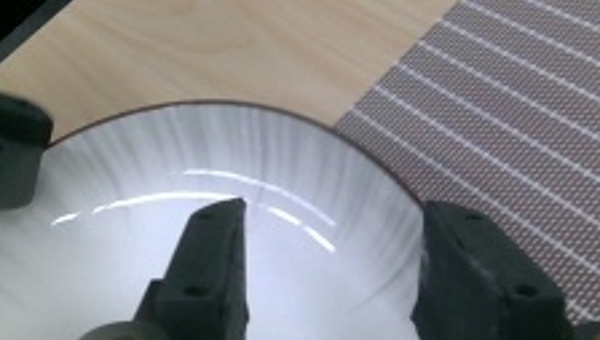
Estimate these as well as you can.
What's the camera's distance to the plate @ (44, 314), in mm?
approximately 184 millimetres

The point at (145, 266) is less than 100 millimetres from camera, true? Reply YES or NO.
NO

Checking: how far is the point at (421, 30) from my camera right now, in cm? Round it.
approximately 23 centimetres

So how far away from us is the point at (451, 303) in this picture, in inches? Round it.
approximately 3 inches

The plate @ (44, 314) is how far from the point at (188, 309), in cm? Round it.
approximately 14 centimetres

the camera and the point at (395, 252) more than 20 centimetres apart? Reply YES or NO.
NO

